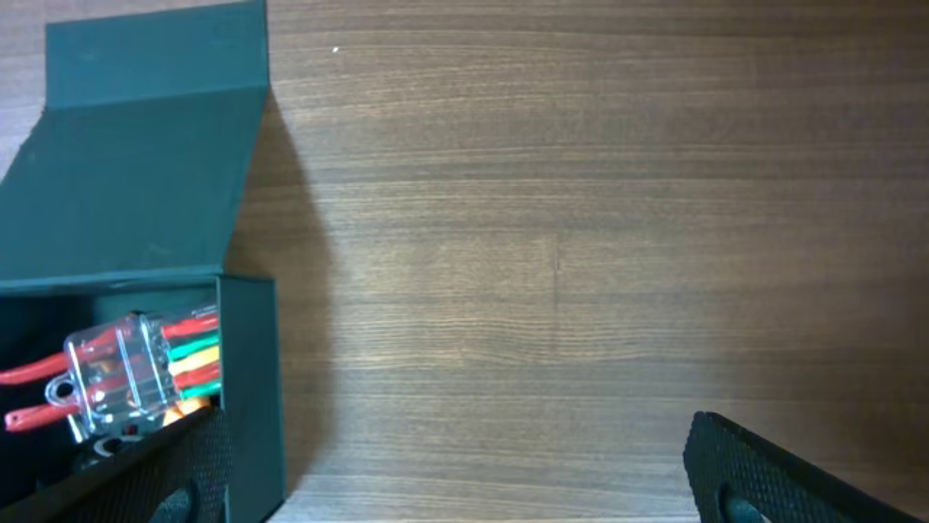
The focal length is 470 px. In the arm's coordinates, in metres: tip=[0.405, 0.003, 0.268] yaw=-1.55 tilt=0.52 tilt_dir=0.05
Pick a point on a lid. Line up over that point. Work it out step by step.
Lid: pixel (124, 183)
Where the gripper would land: (468, 337)
Gap right in the image ≈ -0.261 m
Gap up in the image ≈ 0.115 m
Image right, in the arm's axes = (cos(yaw), sin(yaw)) = (cos(-1.55), sin(-1.55)) = (0.021, -1.000)
Image up, in the arm's axes = (-sin(yaw), cos(yaw)) = (1.000, 0.021)
Move = gap right × image right + gap up × image up = -0.261 × (0.021, -1.000) + 0.115 × (1.000, 0.021) = (0.110, 0.263) m
Target = tip + move = (0.405, 0.003) + (0.110, 0.263) = (0.515, 0.266) m
Distance to move = √(0.110² + 0.263²) = 0.285 m
Lined up to begin with (within 0.02 m)? 0.285 ≥ 0.02, so no
